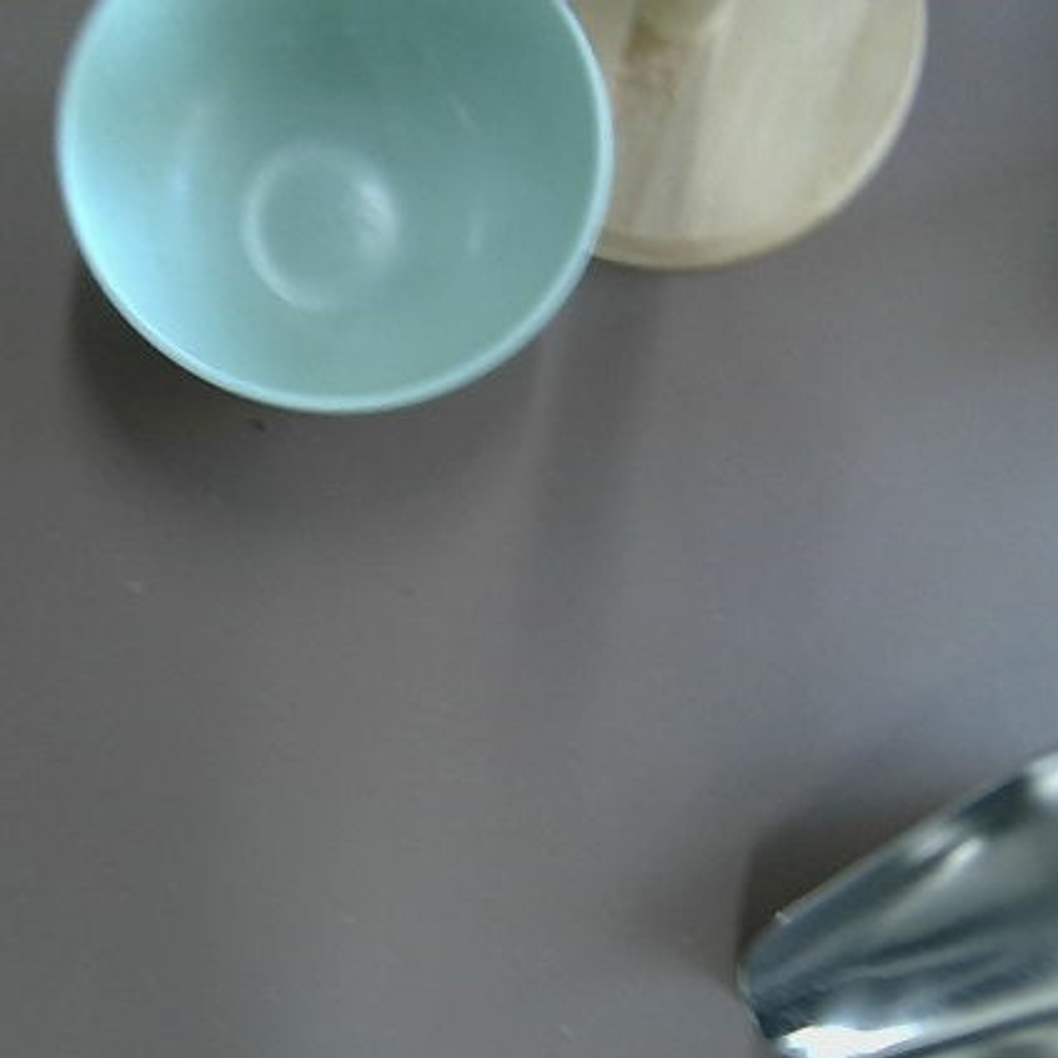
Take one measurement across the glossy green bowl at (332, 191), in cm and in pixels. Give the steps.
Actual span ~ 13.5 cm
Edge pixels: (63, 206), (607, 206)
Span in the image = 607 - 63 = 544 px
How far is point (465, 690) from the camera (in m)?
0.34
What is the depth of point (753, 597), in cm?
34.7
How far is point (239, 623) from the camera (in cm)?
33.7
